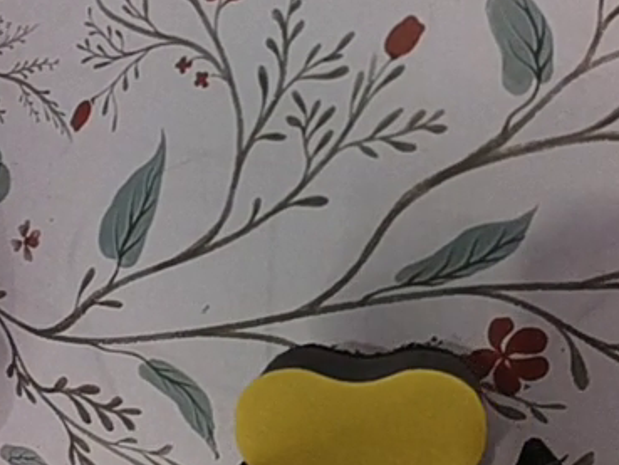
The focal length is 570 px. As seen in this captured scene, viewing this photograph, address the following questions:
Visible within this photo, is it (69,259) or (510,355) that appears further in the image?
(69,259)

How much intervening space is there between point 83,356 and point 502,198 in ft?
0.36

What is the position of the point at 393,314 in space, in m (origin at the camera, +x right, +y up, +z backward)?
(0.017, -0.017, -0.113)

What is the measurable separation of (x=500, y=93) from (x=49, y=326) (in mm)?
126

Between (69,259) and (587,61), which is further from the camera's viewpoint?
(69,259)

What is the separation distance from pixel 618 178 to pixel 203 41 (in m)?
0.10

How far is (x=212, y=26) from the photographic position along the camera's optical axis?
0.418 feet

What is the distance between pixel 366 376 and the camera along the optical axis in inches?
3.26

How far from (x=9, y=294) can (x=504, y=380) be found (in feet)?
0.43

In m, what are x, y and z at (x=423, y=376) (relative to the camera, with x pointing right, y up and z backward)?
(0.016, -0.021, -0.080)

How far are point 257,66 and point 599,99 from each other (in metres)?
0.07

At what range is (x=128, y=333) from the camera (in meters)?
0.13

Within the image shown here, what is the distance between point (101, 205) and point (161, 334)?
35 millimetres

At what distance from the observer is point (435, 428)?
0.08m

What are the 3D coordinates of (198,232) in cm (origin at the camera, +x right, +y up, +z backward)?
(-2.5, 0.0, -12.7)

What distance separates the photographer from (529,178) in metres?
0.10

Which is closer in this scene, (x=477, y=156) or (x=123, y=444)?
(x=477, y=156)

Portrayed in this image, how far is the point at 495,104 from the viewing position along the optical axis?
10.7 cm

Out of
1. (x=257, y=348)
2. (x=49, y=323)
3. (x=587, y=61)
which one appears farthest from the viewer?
(x=49, y=323)

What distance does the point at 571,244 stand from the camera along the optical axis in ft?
0.33

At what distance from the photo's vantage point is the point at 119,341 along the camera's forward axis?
0.14 metres

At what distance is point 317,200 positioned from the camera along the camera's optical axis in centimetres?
11.8

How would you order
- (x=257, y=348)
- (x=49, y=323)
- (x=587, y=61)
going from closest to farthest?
(x=587, y=61), (x=257, y=348), (x=49, y=323)
